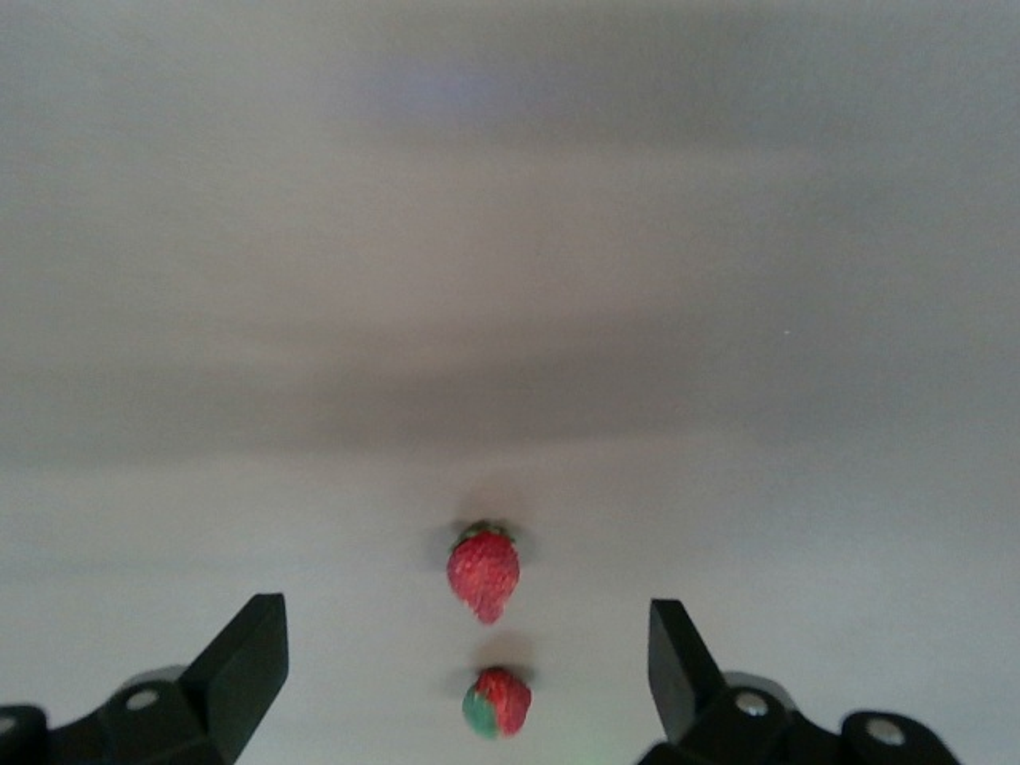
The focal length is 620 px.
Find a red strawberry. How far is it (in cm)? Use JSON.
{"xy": [483, 566], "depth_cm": 25.1}
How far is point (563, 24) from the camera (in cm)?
16.1
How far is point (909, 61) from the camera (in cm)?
17.2
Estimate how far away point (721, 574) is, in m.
0.297
